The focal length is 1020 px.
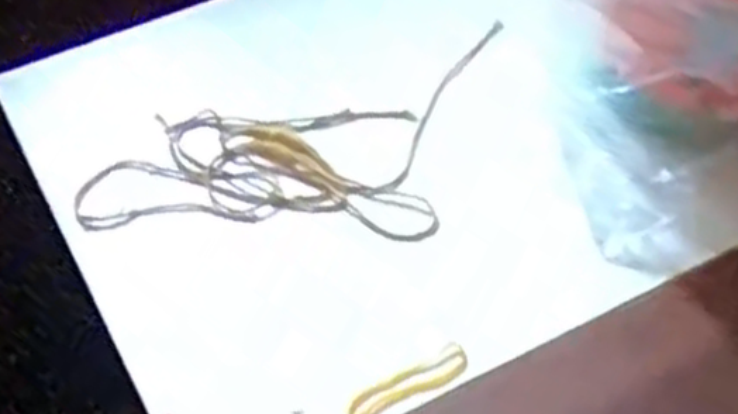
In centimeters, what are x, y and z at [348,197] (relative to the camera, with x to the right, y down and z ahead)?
(-1.0, -0.4, 47.5)

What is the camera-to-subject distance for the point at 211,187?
48.7cm

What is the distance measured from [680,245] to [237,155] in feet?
0.701

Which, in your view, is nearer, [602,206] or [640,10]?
[640,10]

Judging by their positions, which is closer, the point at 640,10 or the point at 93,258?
the point at 640,10

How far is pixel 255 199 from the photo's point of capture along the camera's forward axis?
0.482m

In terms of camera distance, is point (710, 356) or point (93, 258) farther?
point (93, 258)

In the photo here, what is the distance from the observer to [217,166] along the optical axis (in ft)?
1.623

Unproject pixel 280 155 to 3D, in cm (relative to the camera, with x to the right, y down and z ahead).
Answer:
(-4.3, -2.5, 49.6)

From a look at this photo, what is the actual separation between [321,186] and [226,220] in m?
0.047

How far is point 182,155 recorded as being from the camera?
49.8 cm

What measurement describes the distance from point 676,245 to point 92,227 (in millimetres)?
265

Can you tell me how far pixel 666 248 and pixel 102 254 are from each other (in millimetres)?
253

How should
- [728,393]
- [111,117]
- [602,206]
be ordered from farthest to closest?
[111,117] → [602,206] → [728,393]

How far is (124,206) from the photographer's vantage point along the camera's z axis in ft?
1.574

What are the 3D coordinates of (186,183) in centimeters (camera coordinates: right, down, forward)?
(-8.7, -1.1, 49.0)

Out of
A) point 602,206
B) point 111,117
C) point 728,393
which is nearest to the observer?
point 728,393

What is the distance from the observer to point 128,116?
61.1cm

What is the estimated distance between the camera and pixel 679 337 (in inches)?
16.07

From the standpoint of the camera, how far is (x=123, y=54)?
1.899ft

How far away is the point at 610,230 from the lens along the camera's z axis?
0.455m

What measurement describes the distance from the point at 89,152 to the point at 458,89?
22.7 centimetres

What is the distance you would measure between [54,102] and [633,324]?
0.336 meters
